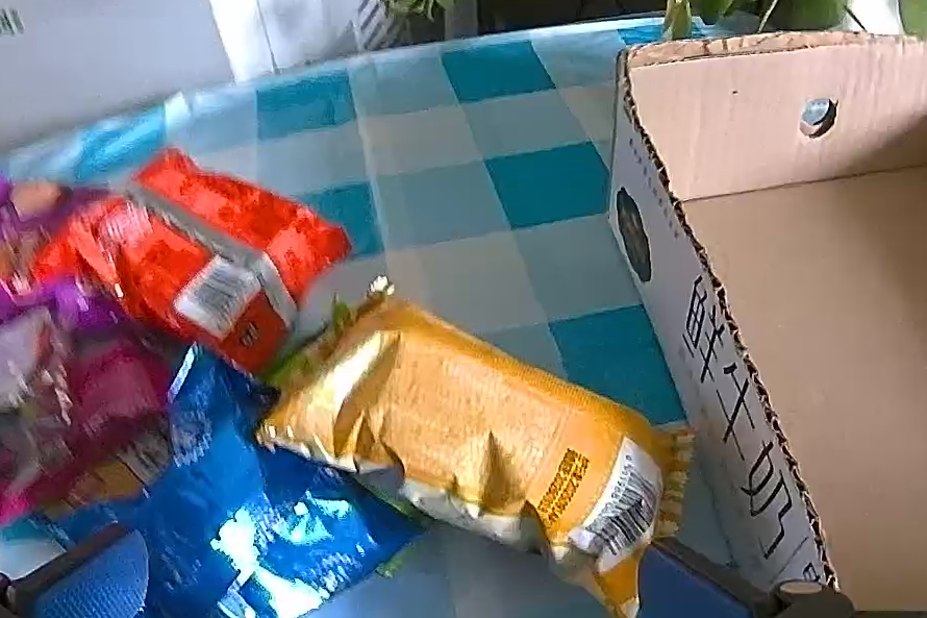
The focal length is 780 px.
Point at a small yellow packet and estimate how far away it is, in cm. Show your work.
Location: (496, 448)
Opposite edges: (447, 521), (524, 365)
Size in the image = sqrt((524 - 447)^2 + (521 - 365)^2) = 174 px
Physical size: about 4.9 cm
Depth = focal length * physical size / size in the image = 780 * 4.9 / 174 = 22.0 cm
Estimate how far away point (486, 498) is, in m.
0.205
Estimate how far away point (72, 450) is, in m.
0.248
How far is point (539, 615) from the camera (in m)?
0.230
